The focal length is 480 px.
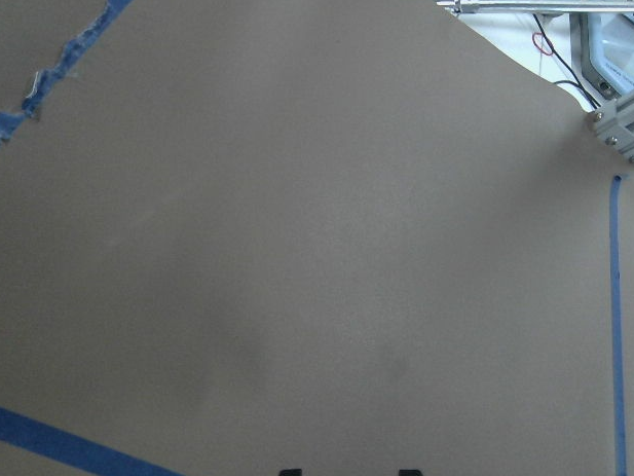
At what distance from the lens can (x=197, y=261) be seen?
0.229 metres

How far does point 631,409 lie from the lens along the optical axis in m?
0.326

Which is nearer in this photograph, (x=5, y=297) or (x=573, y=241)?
(x=5, y=297)

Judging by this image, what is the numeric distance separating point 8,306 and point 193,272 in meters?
0.075

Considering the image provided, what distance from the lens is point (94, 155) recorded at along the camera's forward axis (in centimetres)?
22.6

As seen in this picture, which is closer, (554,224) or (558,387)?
(558,387)

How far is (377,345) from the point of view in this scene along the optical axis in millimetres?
255

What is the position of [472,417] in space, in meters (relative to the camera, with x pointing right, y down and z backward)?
(0.086, 0.100, -0.265)

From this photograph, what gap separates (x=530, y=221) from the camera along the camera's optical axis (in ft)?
1.160

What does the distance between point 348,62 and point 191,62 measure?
112 millimetres

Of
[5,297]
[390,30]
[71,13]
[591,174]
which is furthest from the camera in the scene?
[591,174]

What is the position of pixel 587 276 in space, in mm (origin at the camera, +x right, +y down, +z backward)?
(204, 29, -360)

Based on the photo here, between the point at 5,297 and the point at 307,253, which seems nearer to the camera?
the point at 5,297

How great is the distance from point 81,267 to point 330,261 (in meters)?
0.123

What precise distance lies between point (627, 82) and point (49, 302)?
80.8 cm

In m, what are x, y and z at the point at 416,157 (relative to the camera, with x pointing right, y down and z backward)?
(0.067, -0.054, -0.324)

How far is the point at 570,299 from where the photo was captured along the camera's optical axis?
0.340m

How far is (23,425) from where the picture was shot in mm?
176

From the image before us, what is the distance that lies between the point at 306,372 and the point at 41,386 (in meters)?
0.113

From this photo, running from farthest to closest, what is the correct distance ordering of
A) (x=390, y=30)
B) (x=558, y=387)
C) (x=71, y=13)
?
1. (x=390, y=30)
2. (x=558, y=387)
3. (x=71, y=13)

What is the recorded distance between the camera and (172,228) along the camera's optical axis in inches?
9.04

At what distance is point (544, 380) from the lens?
0.299m

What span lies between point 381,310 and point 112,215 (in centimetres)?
14.7
